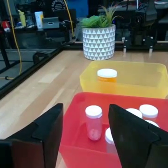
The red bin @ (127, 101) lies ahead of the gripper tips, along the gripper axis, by 14.5 centimeters.
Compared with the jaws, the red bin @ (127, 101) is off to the right.
